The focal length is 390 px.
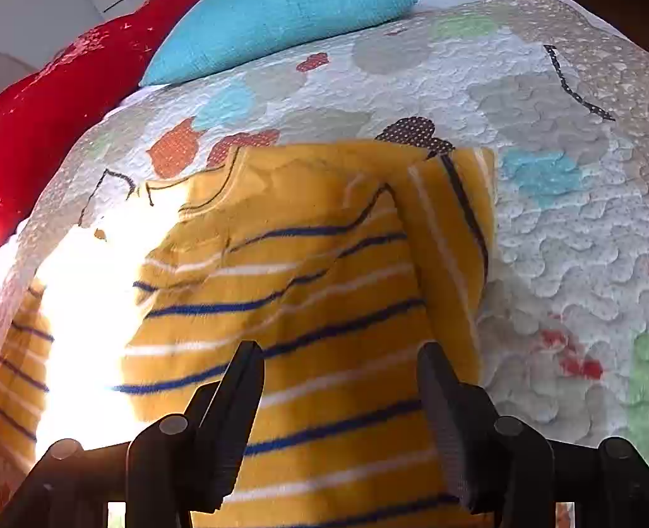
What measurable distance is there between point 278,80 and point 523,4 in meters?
0.34

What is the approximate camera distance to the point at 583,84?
24.9 centimetres

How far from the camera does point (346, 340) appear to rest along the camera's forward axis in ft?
0.54

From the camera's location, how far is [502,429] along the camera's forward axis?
0.258ft

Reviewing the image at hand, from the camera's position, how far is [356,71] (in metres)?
0.38

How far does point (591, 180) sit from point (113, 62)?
871 mm

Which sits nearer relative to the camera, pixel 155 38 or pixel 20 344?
pixel 20 344

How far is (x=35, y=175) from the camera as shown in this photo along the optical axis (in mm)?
541

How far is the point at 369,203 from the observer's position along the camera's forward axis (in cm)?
21.8

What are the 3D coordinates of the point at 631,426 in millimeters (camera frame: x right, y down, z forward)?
(138, 76, 124)

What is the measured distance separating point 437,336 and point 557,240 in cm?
10.1

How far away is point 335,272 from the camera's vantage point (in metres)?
0.19

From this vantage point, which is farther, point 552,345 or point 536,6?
point 536,6

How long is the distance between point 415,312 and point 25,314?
367mm

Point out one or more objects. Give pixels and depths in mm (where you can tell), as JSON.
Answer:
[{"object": "patchwork quilt", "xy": [631, 256], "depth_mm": 167}, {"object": "small yellow sweater", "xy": [297, 319]}, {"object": "turquoise pillow", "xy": [284, 4], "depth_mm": 432}]

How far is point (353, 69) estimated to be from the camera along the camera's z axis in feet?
1.25

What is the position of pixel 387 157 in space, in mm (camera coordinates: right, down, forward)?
(42, -71, 250)

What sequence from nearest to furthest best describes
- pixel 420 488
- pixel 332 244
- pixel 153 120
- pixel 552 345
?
pixel 420 488
pixel 552 345
pixel 332 244
pixel 153 120
